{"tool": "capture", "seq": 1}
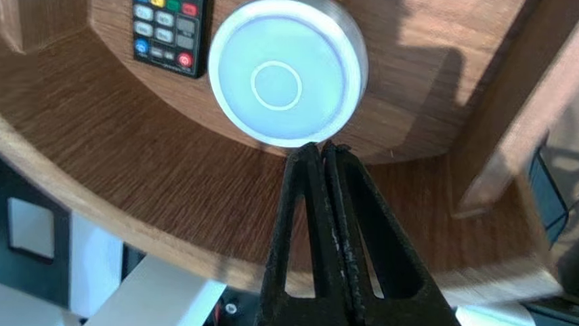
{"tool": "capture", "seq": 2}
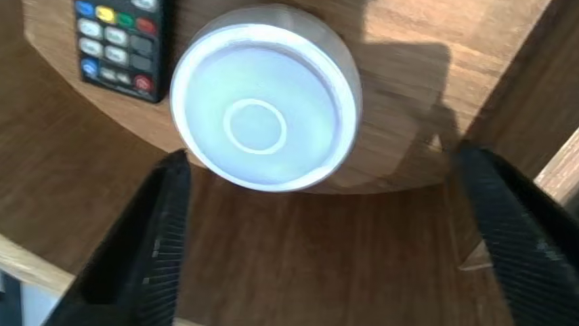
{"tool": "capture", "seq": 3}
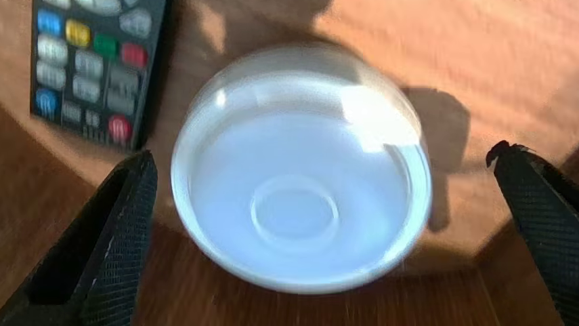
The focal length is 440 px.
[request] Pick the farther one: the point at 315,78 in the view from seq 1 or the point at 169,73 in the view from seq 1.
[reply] The point at 169,73 in the view from seq 1
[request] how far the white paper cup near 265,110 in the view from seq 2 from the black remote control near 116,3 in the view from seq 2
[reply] Approx. 10.3 cm
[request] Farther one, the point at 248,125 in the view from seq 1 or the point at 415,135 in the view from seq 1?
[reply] The point at 415,135 in the view from seq 1
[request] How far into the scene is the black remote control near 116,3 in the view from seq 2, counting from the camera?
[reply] Approx. 21.2 cm
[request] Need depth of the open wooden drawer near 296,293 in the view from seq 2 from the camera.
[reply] Approx. 21.5 cm
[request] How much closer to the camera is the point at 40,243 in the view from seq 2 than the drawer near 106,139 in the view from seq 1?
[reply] 6.7 cm
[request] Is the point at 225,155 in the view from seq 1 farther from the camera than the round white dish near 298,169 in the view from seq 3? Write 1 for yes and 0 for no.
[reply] 1
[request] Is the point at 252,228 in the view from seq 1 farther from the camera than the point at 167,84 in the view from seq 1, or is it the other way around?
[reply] The point at 167,84 in the view from seq 1
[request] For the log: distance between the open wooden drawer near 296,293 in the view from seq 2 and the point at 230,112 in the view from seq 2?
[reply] Approx. 9.6 cm
